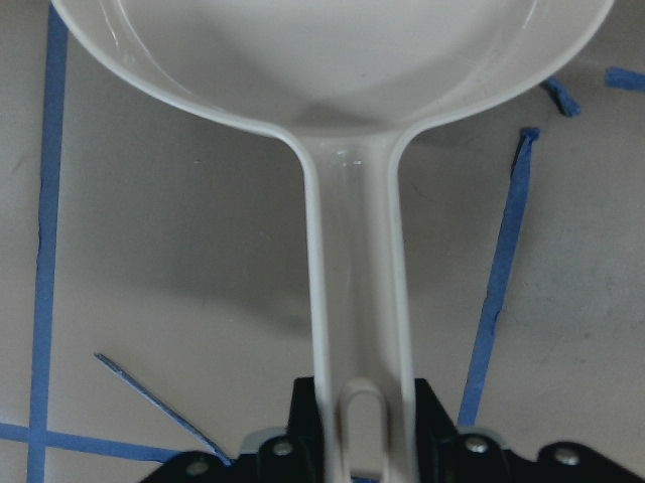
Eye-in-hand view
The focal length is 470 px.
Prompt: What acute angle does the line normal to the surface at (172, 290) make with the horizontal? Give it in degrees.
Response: 90°

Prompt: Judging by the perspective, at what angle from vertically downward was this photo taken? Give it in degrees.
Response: 9°

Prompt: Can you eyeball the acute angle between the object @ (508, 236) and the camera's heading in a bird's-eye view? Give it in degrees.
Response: 4°

